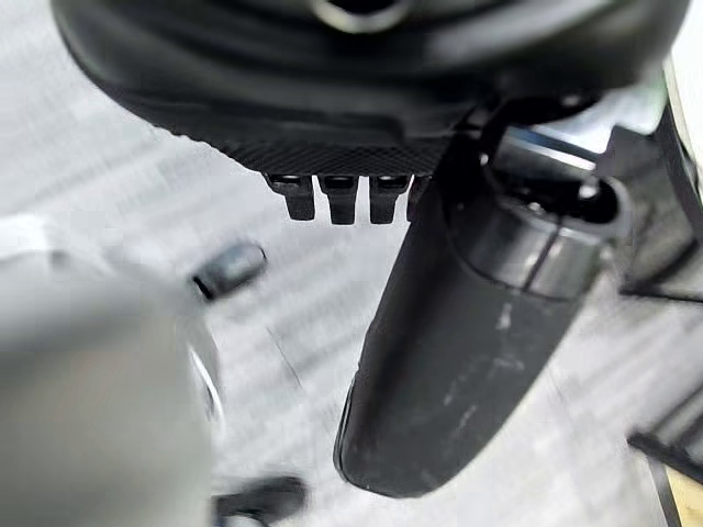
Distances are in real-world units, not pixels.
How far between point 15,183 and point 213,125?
69.6 cm

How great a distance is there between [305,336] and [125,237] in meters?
0.343

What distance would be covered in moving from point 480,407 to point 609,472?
107.8 centimetres

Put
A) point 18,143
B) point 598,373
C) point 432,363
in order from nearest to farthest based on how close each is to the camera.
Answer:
point 432,363 < point 18,143 < point 598,373

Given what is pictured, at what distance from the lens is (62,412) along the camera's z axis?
13.2cm

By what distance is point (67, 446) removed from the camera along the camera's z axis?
0.128 m

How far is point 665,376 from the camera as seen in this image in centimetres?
84.0

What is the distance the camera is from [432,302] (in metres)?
0.060

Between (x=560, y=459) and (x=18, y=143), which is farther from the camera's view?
(x=560, y=459)

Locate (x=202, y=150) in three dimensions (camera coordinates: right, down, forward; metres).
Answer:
(-0.279, -0.212, 0.554)

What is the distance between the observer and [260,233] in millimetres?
591

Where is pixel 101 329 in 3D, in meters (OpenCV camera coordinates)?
(-0.134, 0.026, 0.165)

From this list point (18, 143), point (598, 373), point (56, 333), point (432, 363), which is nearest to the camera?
point (432, 363)

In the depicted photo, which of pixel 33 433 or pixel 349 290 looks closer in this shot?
pixel 33 433

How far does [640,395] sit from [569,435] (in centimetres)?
21.8

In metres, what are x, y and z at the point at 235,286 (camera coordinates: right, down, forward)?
(-0.233, 0.014, 0.576)

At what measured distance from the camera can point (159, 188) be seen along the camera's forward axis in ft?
1.798

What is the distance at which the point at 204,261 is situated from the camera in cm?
57.6

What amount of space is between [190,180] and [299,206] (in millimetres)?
501

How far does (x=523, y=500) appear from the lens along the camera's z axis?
0.794 m

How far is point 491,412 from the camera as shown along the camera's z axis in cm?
6.7

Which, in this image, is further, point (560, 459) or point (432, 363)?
point (560, 459)

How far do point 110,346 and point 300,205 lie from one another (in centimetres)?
11.7
